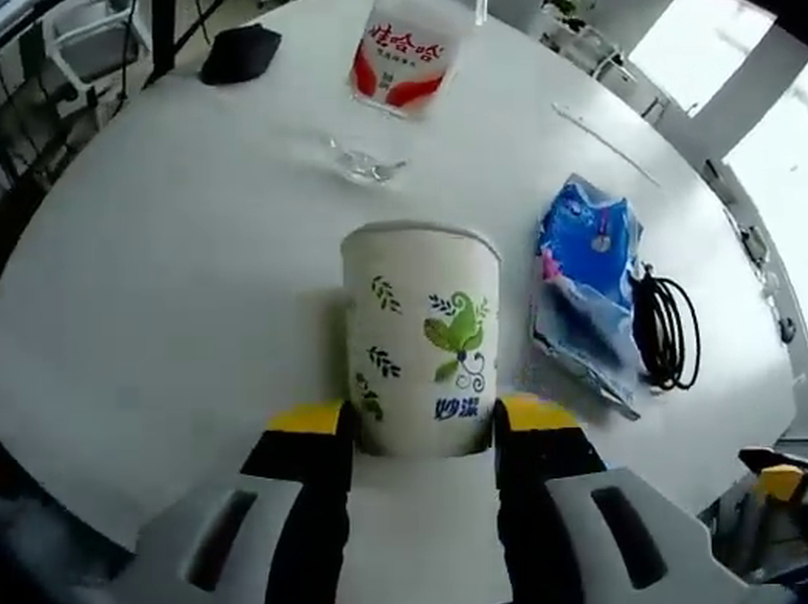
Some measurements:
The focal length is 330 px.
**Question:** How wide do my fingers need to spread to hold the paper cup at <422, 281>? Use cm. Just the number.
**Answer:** 4.8

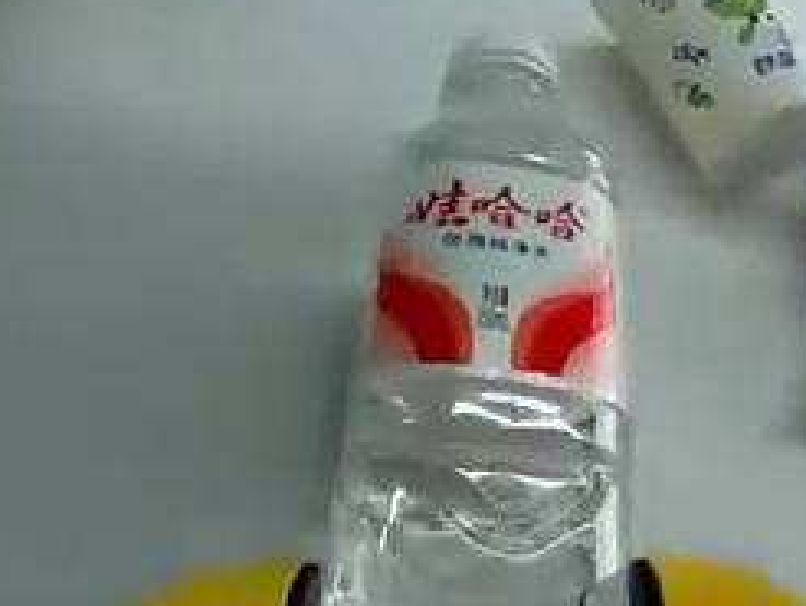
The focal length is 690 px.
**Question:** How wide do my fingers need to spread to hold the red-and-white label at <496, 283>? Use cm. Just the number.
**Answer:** 4.4

